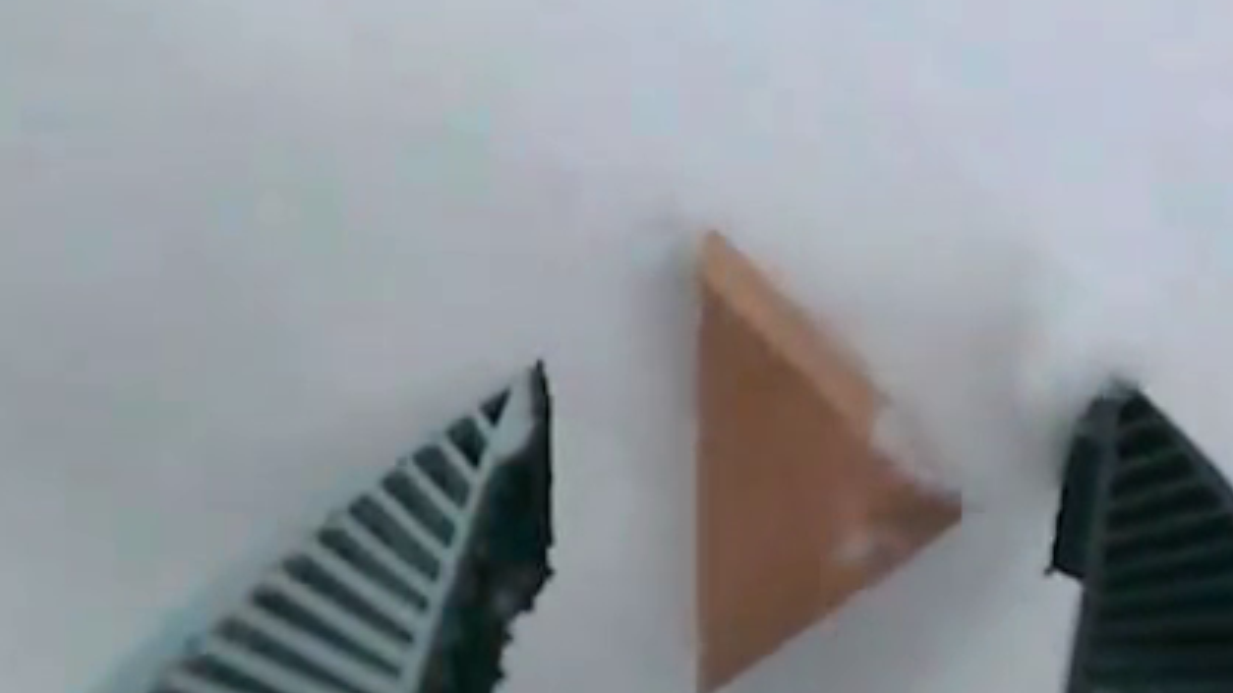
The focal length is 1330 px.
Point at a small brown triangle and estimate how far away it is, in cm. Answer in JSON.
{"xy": [794, 464], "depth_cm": 12.7}
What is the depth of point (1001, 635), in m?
0.132
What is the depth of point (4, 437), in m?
0.151
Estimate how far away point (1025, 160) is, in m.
0.116
